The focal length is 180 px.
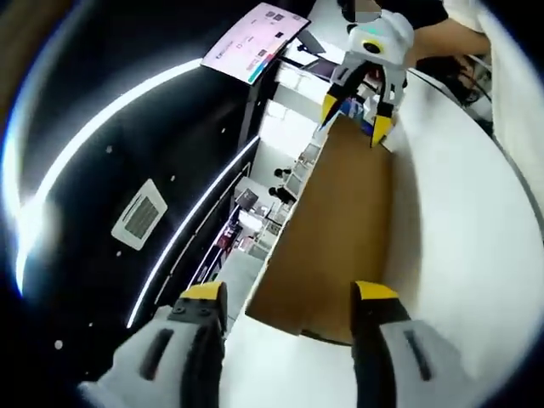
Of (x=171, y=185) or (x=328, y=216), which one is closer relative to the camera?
(x=328, y=216)

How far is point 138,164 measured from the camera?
179.2 cm

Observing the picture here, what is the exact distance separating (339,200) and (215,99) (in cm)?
348.0

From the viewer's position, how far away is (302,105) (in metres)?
4.560

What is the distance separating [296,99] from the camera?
14.661 ft

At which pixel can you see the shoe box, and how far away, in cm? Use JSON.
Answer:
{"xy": [340, 229], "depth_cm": 16.1}

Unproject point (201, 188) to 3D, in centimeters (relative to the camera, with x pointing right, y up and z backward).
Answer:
(-207.0, 45.3, -403.1)

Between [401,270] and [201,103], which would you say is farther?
[201,103]

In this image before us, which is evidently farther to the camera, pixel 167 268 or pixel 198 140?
pixel 167 268

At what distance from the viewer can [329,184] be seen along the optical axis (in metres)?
0.178

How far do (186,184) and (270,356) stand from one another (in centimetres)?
372.9

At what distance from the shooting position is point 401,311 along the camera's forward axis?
0.066m

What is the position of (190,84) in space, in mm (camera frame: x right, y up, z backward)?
(-1397, 1803, -1905)

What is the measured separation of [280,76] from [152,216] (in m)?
4.742

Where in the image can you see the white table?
(459, 255)

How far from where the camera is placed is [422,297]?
0.095 meters

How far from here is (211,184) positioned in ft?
14.739

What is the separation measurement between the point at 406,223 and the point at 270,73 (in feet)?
17.326

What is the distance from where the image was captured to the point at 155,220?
240.8 cm
